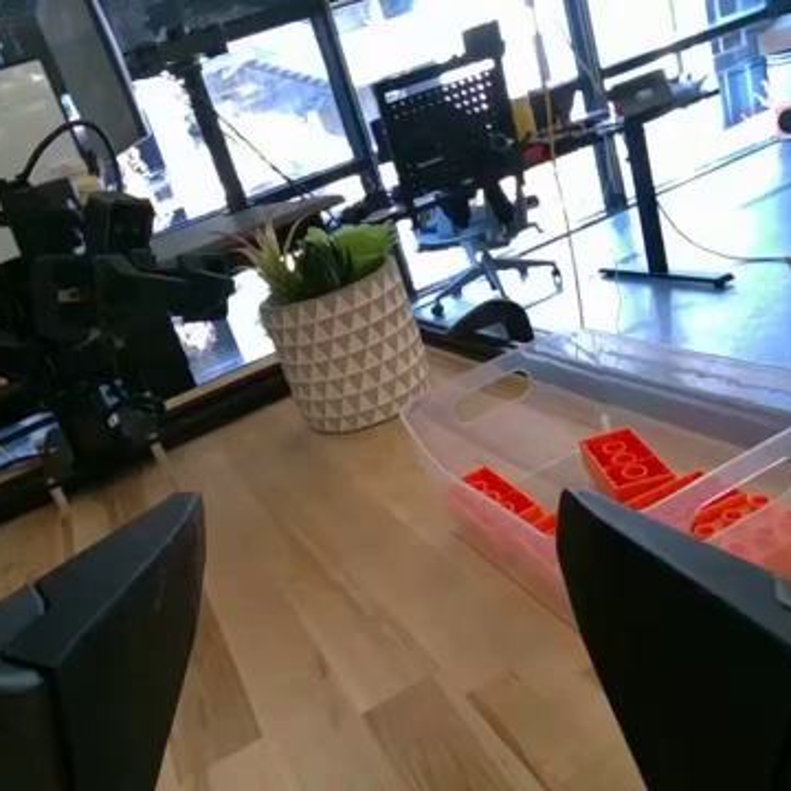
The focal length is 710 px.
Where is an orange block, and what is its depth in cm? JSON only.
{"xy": [627, 471], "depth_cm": 39.6}
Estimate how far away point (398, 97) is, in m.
2.386
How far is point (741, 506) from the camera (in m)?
0.311
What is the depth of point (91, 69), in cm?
124.4
